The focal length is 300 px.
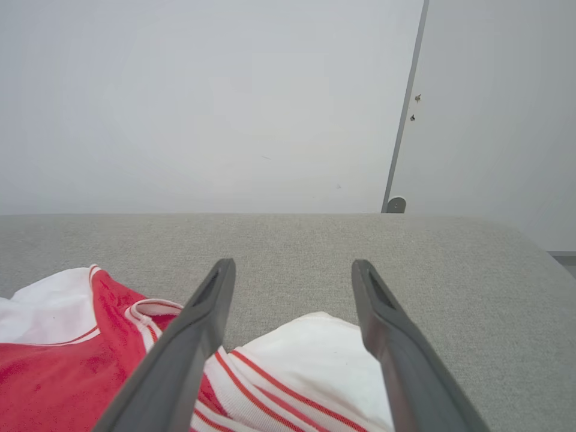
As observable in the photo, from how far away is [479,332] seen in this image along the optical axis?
270 millimetres

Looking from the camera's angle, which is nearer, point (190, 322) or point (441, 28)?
point (190, 322)

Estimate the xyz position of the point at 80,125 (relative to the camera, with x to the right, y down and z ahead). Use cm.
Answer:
(-37.9, -16.6, 53.9)

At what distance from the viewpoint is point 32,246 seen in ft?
1.249

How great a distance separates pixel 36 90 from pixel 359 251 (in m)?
0.600

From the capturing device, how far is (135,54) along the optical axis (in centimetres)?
48.0

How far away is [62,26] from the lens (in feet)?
1.495

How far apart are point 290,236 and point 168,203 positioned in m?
0.354

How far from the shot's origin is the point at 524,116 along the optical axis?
606 millimetres

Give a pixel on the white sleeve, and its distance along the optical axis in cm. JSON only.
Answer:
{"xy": [302, 354], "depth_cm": 22.5}

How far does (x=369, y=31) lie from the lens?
0.470 m

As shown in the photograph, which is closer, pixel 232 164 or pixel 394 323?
pixel 394 323

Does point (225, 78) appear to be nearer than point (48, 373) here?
No

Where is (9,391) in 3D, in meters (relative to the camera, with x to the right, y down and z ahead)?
(-0.197, 0.124, 0.202)

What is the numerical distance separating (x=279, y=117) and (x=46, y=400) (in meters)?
0.481

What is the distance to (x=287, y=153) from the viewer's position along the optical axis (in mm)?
575

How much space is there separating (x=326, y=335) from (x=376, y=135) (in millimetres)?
430

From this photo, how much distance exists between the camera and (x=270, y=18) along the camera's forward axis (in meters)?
0.459
